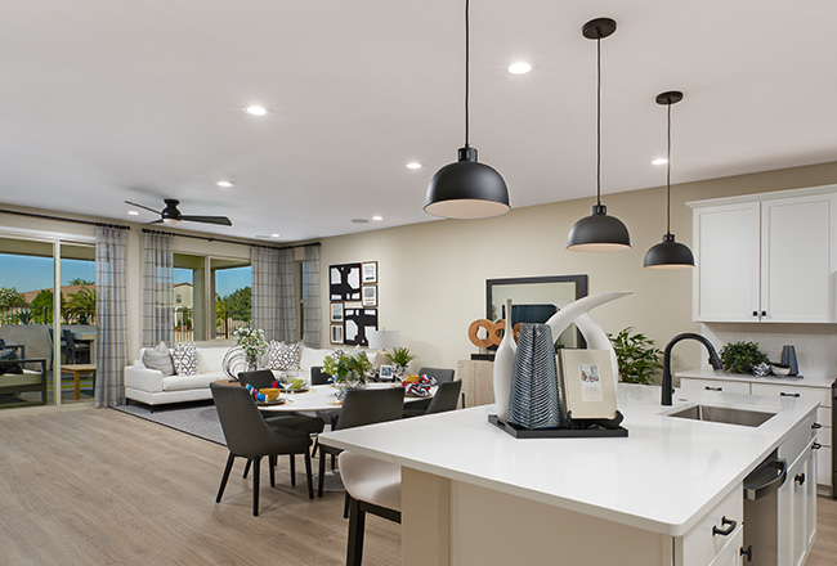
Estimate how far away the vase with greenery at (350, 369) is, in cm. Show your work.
Edge pixels: (323, 368), (372, 368)
Physical size ≈ 39.0 cm
Apparent size = 372 - 323 = 49 px
Focal length ≈ 540 px
Depth = focal length * physical size / apparent size = 540 * 39.0 / 49 = 429.8 cm
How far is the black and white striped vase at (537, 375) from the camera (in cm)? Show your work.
Edge pixels: (534, 323), (533, 428)
Physical size ≈ 37.5 cm
Apparent size = sqrt((534 - 533)^2 + (428 - 323)^2) = 105 px
Depth = focal length * physical size / apparent size = 540 * 37.5 / 105 = 192.9 cm
